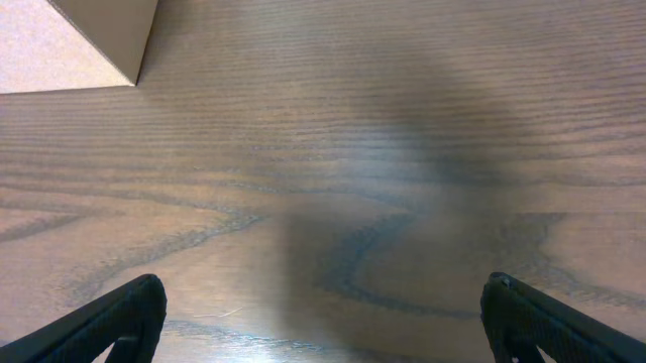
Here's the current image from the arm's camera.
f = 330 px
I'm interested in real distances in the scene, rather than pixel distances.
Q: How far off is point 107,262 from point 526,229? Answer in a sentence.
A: The direct distance between point 526,229 and point 107,262 works out to 23 centimetres.
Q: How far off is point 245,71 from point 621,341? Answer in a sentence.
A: The direct distance between point 621,341 and point 245,71 works out to 22 centimetres.
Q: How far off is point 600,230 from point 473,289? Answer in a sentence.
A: The direct distance between point 473,289 and point 600,230 works out to 7 centimetres.
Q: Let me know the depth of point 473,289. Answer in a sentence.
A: Along the camera's viewing axis, point 473,289 is 16 centimetres out.
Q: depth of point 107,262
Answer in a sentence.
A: Looking through the camera, point 107,262 is about 19 centimetres away.
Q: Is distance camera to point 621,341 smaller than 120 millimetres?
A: yes
